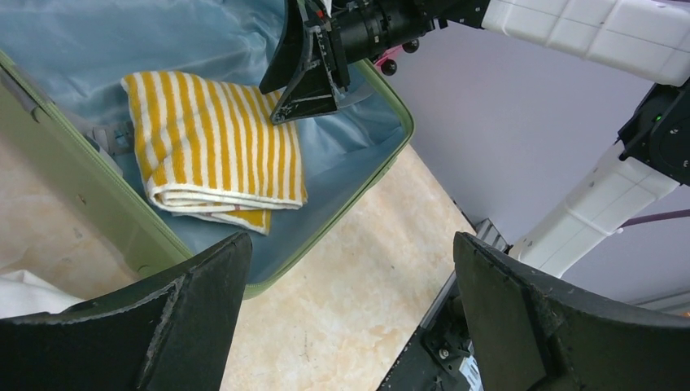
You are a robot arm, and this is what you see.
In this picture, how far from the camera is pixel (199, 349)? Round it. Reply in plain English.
The depth of pixel (199, 349) is 10 centimeters.
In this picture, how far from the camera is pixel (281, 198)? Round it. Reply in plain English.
The depth of pixel (281, 198) is 41 centimeters.
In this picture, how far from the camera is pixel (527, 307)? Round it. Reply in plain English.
The depth of pixel (527, 307) is 9 centimeters.
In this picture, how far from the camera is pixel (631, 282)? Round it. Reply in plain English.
The depth of pixel (631, 282) is 69 centimeters.
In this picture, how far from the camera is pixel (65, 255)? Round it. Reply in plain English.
The depth of pixel (65, 255) is 29 centimeters.
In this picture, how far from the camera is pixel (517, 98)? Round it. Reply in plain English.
The depth of pixel (517, 98) is 69 centimeters.
